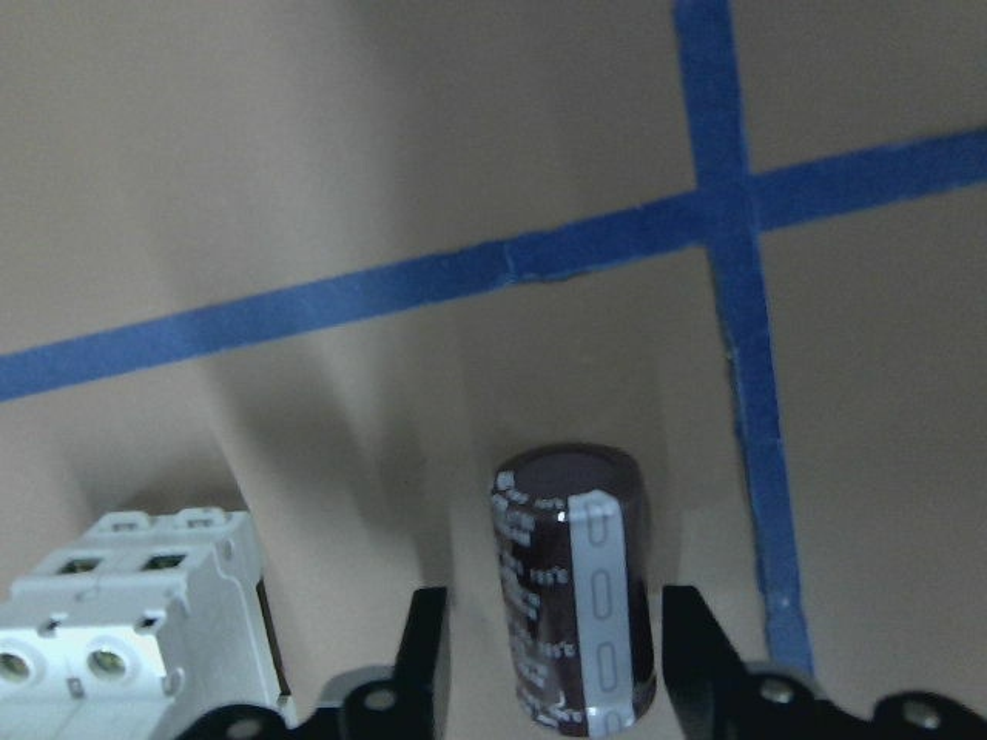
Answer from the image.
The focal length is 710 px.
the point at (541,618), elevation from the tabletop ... 2.8 centimeters
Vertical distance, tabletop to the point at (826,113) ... 0.0 centimeters
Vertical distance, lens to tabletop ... 14.2 centimeters
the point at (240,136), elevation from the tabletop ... 0.0 centimeters
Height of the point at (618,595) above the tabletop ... 2.7 centimeters
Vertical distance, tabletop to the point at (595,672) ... 2.9 centimeters
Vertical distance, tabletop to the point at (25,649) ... 4.4 centimeters
